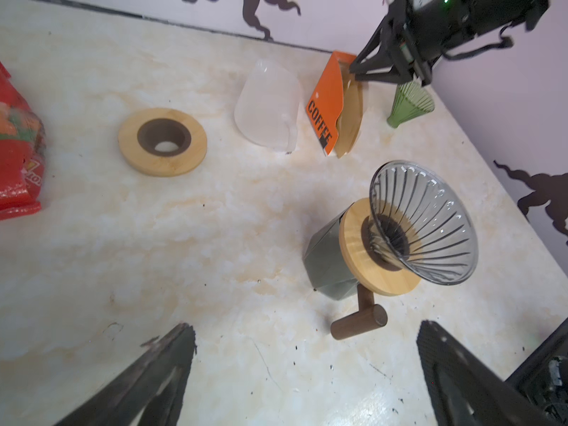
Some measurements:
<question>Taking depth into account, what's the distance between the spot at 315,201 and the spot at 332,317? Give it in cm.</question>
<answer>around 15.9 cm</answer>
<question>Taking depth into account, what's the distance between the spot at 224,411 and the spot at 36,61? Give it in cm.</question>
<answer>around 47.0 cm</answer>
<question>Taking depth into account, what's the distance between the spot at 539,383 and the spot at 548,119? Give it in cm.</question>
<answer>around 55.3 cm</answer>
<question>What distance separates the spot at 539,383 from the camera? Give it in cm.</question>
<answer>around 33.5 cm</answer>
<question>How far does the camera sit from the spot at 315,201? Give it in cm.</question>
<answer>around 37.6 cm</answer>
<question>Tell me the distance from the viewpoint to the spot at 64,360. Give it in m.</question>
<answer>around 0.227 m</answer>
